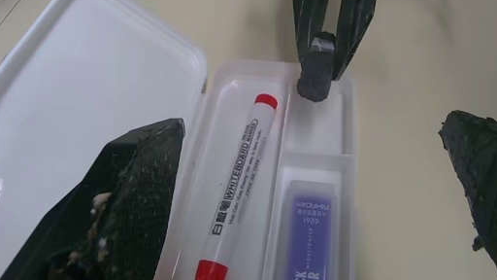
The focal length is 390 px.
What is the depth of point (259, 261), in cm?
17.3
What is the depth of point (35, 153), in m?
0.153
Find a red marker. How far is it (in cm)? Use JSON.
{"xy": [224, 227], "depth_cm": 17.9}
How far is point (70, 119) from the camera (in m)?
0.167
